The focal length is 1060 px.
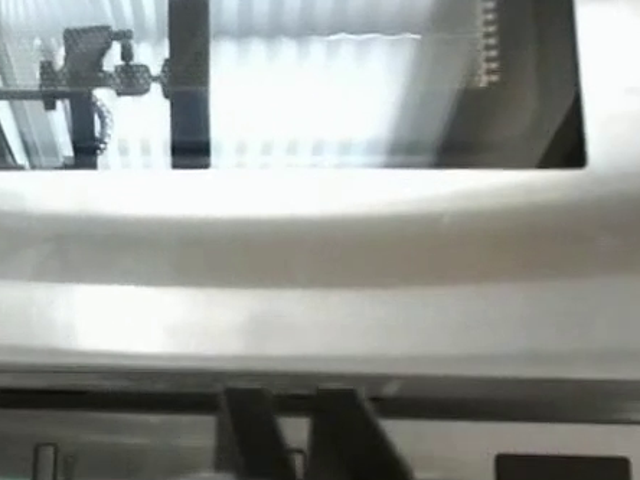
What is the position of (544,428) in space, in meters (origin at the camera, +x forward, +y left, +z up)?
(0.269, -0.052, -0.046)

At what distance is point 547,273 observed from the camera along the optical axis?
24.6cm

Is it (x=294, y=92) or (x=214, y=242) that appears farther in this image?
(x=294, y=92)

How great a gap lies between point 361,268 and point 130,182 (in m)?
0.057

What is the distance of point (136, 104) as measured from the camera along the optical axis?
0.267 metres

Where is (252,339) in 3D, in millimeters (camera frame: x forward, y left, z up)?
(240, 15, -22)

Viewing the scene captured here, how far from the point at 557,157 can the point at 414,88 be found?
0.038 meters

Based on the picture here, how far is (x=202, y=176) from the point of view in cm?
25.3

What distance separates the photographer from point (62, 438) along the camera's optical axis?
26.5 centimetres

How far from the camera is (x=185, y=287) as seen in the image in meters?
0.242

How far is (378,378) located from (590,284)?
4.9 centimetres

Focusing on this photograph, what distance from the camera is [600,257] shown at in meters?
0.247

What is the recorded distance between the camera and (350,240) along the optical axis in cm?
24.8

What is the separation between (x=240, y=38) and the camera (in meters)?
0.277

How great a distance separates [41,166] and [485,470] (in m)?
0.131

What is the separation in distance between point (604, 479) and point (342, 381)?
0.070 metres

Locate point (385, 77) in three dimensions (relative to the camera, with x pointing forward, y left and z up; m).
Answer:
(0.275, -0.015, 0.040)

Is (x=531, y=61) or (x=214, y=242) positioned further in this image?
(x=531, y=61)

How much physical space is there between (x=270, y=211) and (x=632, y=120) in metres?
0.081

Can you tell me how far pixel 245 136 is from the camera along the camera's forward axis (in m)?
0.267
